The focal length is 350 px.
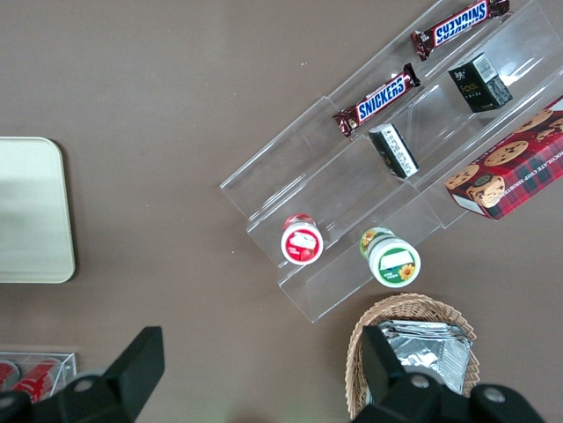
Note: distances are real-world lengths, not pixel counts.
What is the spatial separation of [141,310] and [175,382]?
15.3 cm

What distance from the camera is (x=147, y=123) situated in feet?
1.84

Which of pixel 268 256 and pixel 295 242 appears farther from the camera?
pixel 268 256

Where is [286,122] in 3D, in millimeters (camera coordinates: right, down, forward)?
(-1, -140, 564)

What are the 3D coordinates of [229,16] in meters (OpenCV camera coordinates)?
(-0.087, -0.291, 0.531)

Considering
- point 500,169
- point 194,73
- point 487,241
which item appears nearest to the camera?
point 500,169

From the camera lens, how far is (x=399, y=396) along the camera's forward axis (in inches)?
3.74

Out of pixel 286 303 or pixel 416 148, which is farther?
pixel 286 303

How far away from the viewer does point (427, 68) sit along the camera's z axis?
52.3 cm

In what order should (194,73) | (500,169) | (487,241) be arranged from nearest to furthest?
(500,169)
(194,73)
(487,241)

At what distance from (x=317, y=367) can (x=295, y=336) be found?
74 mm

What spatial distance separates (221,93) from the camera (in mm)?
553

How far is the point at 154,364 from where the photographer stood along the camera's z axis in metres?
0.13

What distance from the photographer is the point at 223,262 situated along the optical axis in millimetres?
611

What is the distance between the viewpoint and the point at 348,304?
633 millimetres

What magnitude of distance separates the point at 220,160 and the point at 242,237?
136 mm

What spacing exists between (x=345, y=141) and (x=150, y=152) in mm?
318

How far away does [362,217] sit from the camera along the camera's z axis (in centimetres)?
52.5

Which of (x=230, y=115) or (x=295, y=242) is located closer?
(x=295, y=242)

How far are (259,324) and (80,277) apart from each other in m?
0.33

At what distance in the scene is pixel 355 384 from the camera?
2.037ft

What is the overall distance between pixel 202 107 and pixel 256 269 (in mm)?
285

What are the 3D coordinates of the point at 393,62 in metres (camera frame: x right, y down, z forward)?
(0.166, -0.228, 0.546)
